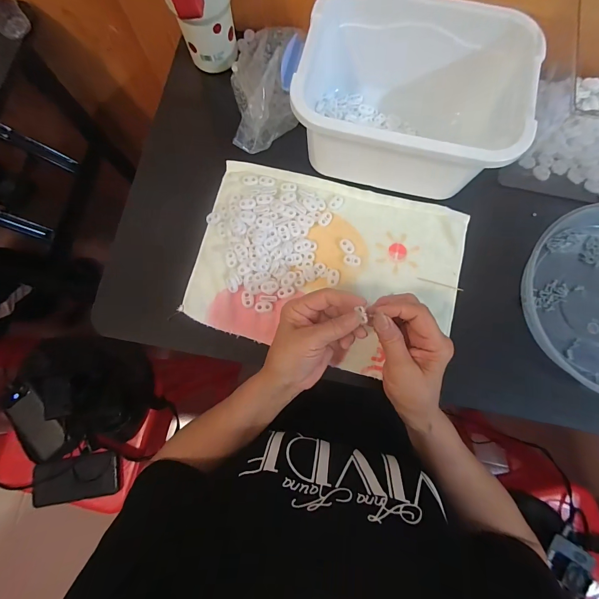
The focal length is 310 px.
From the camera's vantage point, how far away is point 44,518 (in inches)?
42.74

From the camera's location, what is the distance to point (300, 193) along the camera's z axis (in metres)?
0.426

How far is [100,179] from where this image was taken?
2.602 feet

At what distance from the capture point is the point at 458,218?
421 millimetres

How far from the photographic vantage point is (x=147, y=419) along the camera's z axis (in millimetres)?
662

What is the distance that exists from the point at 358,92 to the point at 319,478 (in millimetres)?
508

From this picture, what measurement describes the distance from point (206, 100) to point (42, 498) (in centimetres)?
79.4

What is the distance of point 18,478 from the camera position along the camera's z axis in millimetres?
688

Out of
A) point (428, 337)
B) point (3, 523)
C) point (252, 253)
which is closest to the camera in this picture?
point (428, 337)

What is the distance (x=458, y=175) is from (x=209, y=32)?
0.379 meters

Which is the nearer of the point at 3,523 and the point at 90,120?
the point at 90,120

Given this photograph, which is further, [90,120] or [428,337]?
[90,120]

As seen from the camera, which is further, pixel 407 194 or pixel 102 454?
pixel 102 454

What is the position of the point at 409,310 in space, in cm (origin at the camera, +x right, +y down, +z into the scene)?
(10.4, 1.0, 29.7)

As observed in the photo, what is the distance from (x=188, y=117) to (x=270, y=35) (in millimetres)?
158

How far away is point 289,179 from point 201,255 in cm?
16.1

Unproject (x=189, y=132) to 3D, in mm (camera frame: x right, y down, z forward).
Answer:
(-163, -249, 467)

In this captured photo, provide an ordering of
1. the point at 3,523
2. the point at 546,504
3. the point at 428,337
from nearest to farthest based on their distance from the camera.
the point at 428,337 < the point at 546,504 < the point at 3,523

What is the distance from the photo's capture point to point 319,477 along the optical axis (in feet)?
0.976

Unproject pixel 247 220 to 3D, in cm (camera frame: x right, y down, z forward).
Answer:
(-6.7, -10.2, 40.8)

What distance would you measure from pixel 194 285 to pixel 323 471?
0.264 metres

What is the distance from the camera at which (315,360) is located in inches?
12.56

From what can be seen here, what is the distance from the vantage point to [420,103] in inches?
18.17
